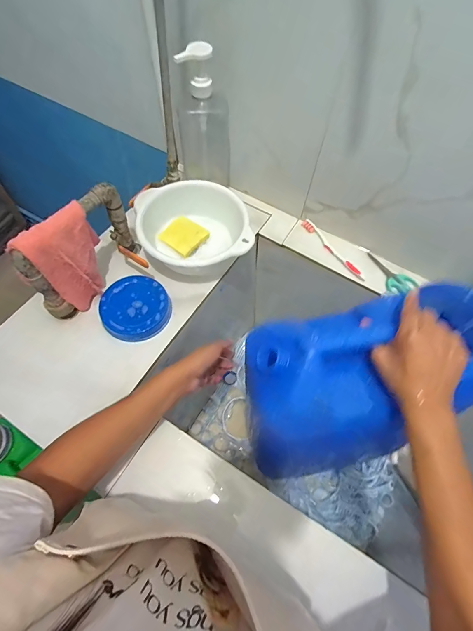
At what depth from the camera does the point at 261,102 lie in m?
0.568

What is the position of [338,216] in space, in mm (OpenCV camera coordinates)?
(205, -200, 654)

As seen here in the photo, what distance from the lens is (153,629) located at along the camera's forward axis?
199 millimetres

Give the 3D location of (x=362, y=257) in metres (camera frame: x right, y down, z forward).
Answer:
(0.266, -0.122, 0.684)

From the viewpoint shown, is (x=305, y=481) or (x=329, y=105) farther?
(x=305, y=481)

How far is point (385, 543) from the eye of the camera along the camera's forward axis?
0.760 meters

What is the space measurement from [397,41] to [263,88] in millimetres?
216

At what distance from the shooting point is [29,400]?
563mm

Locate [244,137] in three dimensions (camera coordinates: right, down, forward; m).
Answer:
(0.015, -0.344, 0.628)

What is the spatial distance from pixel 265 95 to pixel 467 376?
53.6 centimetres

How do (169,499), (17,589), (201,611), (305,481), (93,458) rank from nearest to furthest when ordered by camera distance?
1. (17,589)
2. (201,611)
3. (93,458)
4. (169,499)
5. (305,481)

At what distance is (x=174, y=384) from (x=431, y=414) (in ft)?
1.065

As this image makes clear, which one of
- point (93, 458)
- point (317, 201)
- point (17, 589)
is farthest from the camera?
point (317, 201)

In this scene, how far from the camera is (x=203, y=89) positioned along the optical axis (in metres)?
0.532

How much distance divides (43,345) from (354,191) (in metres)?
0.624

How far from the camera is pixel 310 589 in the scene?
0.419m

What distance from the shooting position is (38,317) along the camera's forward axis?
569mm

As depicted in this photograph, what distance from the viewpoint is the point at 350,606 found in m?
0.412

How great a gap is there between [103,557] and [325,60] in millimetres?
635

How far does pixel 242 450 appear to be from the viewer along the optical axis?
0.859 metres

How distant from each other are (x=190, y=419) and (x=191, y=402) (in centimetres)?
4.7

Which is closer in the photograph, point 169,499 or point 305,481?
point 169,499

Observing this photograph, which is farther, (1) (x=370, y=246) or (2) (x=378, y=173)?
(1) (x=370, y=246)
